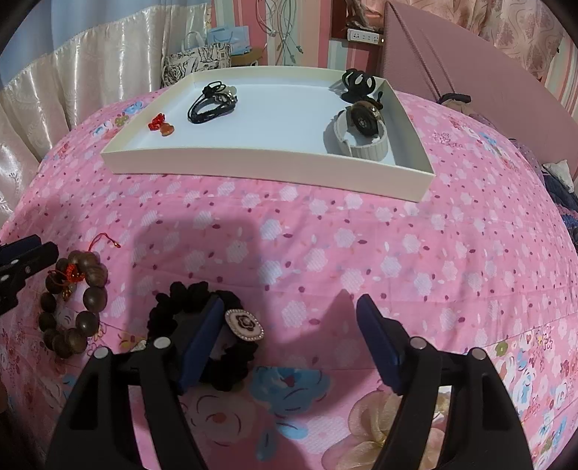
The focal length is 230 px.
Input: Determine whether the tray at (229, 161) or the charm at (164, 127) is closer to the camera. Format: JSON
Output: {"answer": "tray"}
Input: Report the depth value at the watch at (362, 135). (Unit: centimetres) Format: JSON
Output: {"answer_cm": 22.8}
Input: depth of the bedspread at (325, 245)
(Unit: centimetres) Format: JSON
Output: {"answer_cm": 15.3}
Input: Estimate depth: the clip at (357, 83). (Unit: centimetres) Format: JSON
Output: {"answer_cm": 28.0}
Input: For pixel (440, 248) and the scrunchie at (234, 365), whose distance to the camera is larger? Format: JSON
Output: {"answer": "pixel (440, 248)"}
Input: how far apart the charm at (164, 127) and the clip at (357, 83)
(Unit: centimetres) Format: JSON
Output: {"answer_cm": 28.2}
